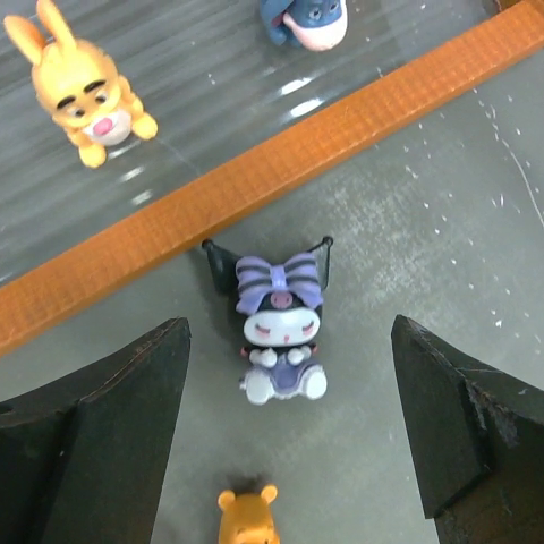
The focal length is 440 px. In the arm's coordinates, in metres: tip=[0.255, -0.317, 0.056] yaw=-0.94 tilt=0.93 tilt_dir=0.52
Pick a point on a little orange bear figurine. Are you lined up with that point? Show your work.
Little orange bear figurine: at (245, 516)
Where the gripper would land if lowered straight down: (284, 327)
Offset right in the picture ≈ -0.014 m
Offset up in the picture ≈ -0.073 m
Picture right, in the arm's axes = (cos(yaw), sin(yaw)) = (cos(-0.94), sin(-0.94)) = (0.590, -0.808)
Picture up, in the arm's axes = (-sin(yaw), cos(yaw)) = (0.808, 0.590)
Move = offset right · picture right + offset up · picture up = -0.014 · (0.590, -0.808) + (-0.073) · (0.808, 0.590) = (-0.067, -0.032) m
Target = tip + move = (0.255, -0.317) + (-0.067, -0.032) = (0.188, -0.349) m
Length of the move = √((-0.067)² + (-0.032)²) = 0.074 m
Lined up (within 0.02 m)? 0.074 ≥ 0.02, so no
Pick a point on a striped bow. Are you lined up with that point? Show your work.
Striped bow: at (279, 279)
Where the gripper would land if lowered straight down: (284, 327)
Offset right in the picture ≈ -0.002 m
Offset up in the picture ≈ 0.018 m
Picture right, in the arm's axes = (cos(yaw), sin(yaw)) = (cos(-0.94), sin(-0.94)) = (0.590, -0.808)
Picture up, in the arm's axes = (-sin(yaw), cos(yaw)) = (0.808, 0.590)
Move = offset right · picture right + offset up · picture up = -0.002 · (0.590, -0.808) + 0.018 · (0.808, 0.590) = (0.013, 0.012) m
Target = tip + move = (0.255, -0.317) + (0.013, 0.012) = (0.268, -0.305) m
Length of the move = √(0.013² + 0.012²) = 0.018 m
Lined up (within 0.02 m)? 0.018 < 0.02, so yes
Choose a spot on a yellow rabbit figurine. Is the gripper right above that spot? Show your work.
Yellow rabbit figurine: at (83, 98)
Where the gripper would land if lowered straight down: (284, 327)
Offset right in the picture ≈ -0.061 m
Offset up in the picture ≈ 0.068 m
Picture right, in the arm's axes = (cos(yaw), sin(yaw)) = (cos(-0.94), sin(-0.94)) = (0.590, -0.808)
Picture up, in the arm's axes = (-sin(yaw), cos(yaw)) = (0.808, 0.590)
Move = offset right · picture right + offset up · picture up = -0.061 · (0.590, -0.808) + 0.068 · (0.808, 0.590) = (0.019, 0.089) m
Target = tip + move = (0.255, -0.317) + (0.019, 0.089) = (0.274, -0.228) m
Length of the move = √(0.019² + 0.089²) = 0.091 m
Lined up (within 0.02 m)? 0.091 ≥ 0.02, so no
